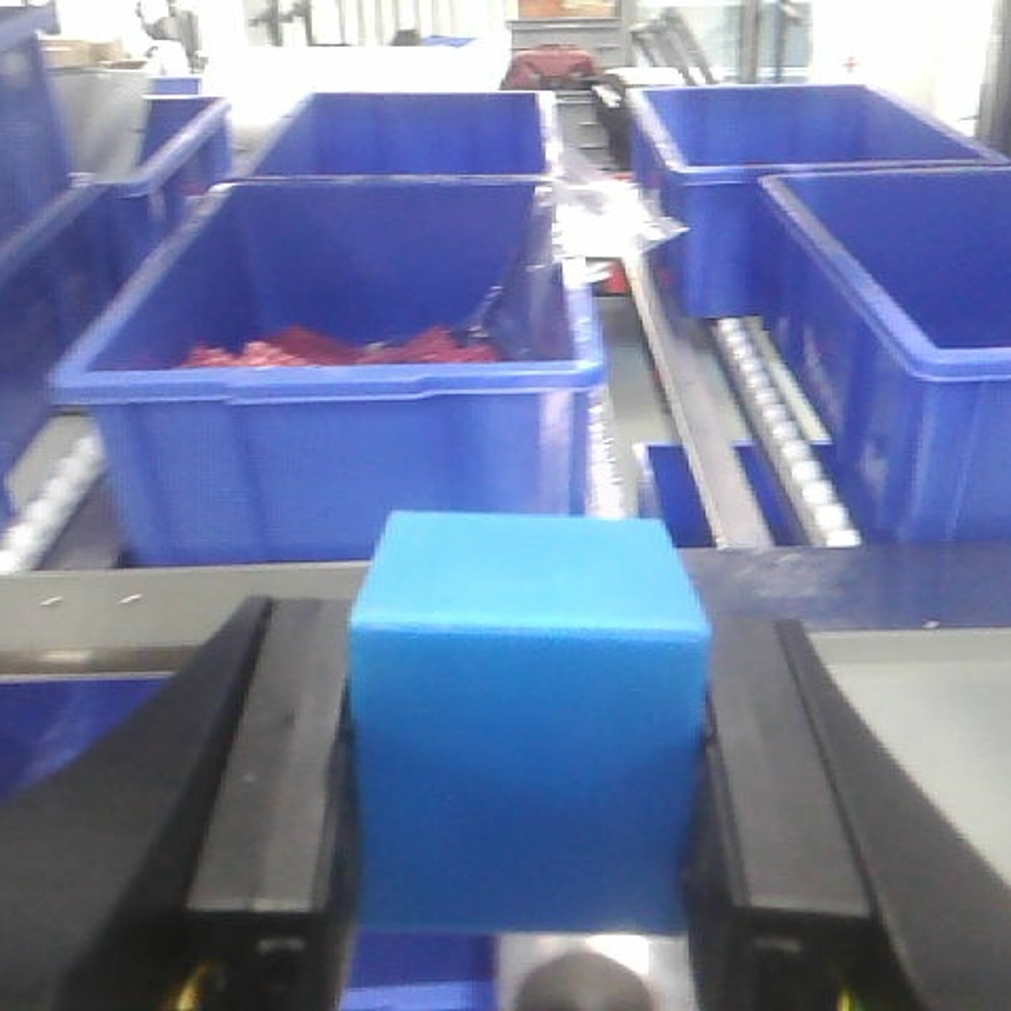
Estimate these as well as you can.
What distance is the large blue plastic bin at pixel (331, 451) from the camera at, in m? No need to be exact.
Estimated at 0.68 m.
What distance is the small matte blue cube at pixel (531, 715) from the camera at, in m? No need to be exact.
Estimated at 0.10 m.
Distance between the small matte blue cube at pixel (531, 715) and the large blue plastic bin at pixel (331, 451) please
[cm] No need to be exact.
The distance is about 60 cm.
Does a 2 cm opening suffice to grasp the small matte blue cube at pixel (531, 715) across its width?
no
